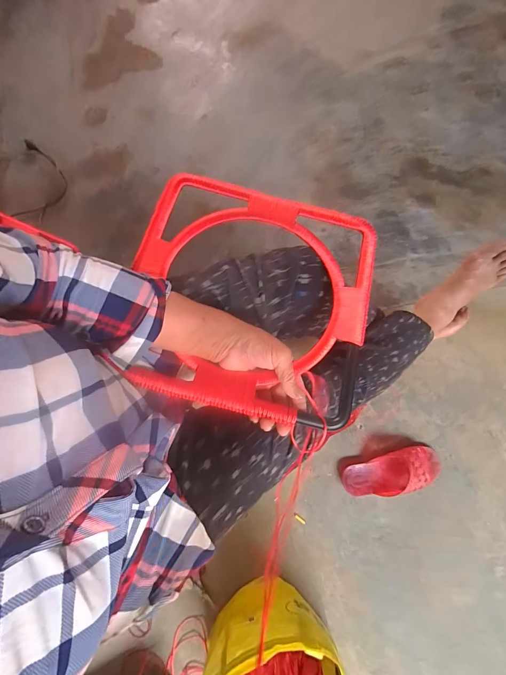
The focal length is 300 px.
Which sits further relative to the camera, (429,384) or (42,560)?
(429,384)

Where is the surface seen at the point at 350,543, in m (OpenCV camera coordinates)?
(0.219, 0.460, 0.669)

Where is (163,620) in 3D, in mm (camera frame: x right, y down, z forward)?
(-180, 567, 600)

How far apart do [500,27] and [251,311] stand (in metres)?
1.660

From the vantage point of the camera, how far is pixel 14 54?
3.707 ft

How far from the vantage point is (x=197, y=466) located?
357 mm

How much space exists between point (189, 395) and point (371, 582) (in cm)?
62.9

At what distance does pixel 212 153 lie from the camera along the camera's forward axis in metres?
1.122

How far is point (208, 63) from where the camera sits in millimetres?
1163

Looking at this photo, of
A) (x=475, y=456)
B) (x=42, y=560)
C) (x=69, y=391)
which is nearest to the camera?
(x=42, y=560)

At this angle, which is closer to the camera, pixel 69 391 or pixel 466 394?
pixel 69 391

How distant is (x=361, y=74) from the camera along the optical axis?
115.0cm

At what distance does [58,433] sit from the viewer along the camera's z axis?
22.6 centimetres

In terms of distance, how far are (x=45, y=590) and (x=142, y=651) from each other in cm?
64.1

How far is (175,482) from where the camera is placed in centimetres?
33.3

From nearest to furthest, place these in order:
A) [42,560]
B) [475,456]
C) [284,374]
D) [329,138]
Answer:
[42,560] → [284,374] → [475,456] → [329,138]

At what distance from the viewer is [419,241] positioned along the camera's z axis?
0.958 m

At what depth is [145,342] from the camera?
1.146 feet

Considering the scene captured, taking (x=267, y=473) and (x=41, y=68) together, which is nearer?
(x=267, y=473)

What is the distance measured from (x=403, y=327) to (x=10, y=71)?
1.615 m

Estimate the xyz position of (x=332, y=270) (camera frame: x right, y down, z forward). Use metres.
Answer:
(0.117, -0.098, 0.438)

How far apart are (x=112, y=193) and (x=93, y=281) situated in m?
0.875

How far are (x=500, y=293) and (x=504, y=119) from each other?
0.749 metres
